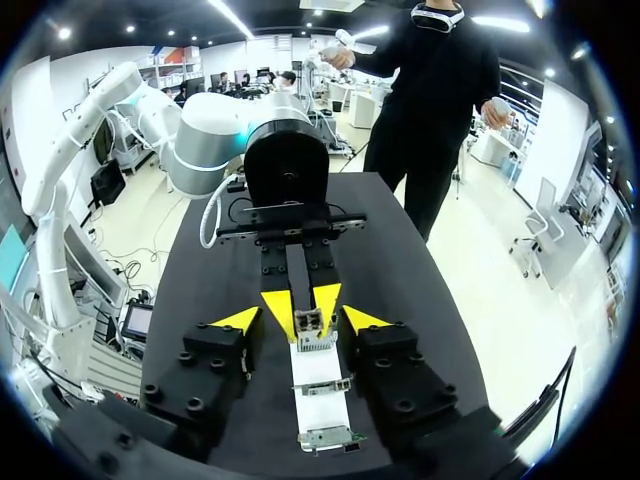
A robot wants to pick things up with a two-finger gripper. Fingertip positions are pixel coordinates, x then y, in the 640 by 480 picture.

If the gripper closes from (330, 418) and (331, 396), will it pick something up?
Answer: No

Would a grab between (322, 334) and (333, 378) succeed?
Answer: No

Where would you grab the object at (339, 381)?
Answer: [[336, 372], [338, 400]]

